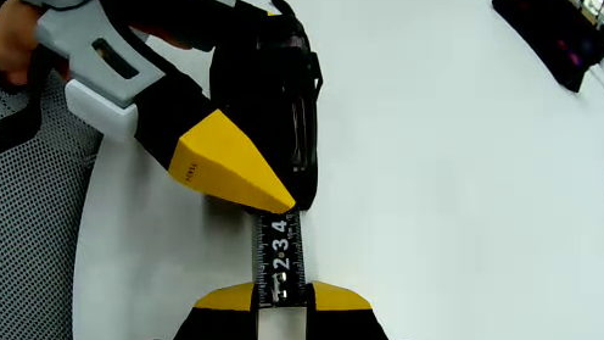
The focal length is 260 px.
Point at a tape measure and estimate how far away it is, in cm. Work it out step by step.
Position in the image: (278, 258)
Endpoints: (253, 261), (302, 257)
Apparent size = √((302 - 253)² + (261 - 257)²) = 49 px
True size ≈ 2.3 cm
Distance = focal length × true size / apparent size = 260 × 2.3 / 49 = 12.2 cm
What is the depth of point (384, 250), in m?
0.132
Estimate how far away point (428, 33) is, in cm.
23.5
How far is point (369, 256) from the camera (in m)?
0.132
